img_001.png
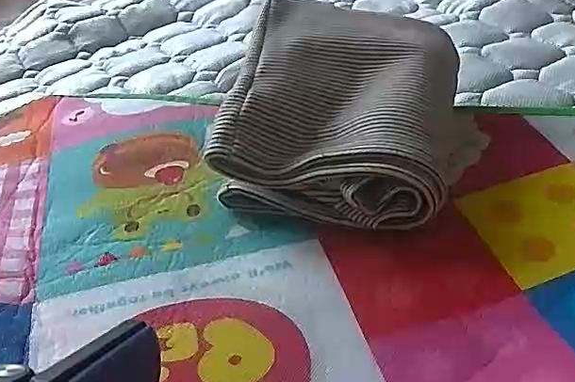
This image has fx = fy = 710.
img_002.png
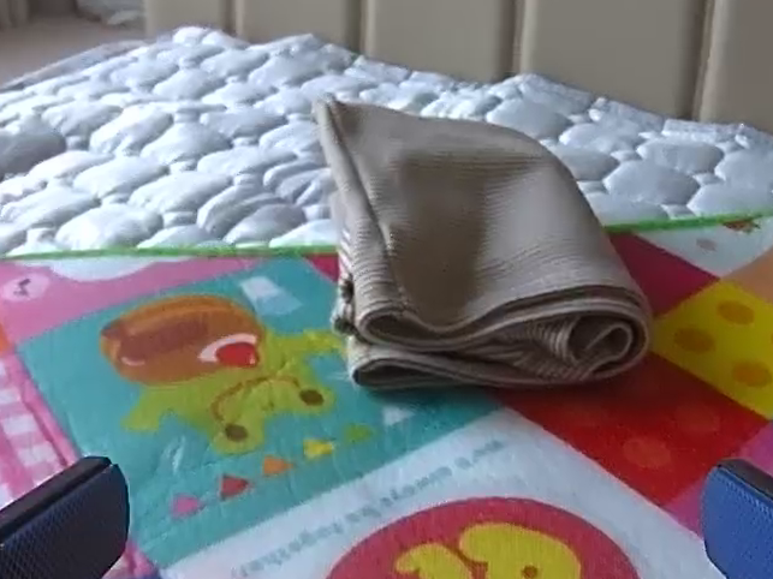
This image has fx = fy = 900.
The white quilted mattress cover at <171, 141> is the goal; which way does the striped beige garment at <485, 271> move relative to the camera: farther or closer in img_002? farther
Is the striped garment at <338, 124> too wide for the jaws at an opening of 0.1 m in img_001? yes
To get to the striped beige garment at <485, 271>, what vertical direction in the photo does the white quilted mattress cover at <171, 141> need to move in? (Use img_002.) down
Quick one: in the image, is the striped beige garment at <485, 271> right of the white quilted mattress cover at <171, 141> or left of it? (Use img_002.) right
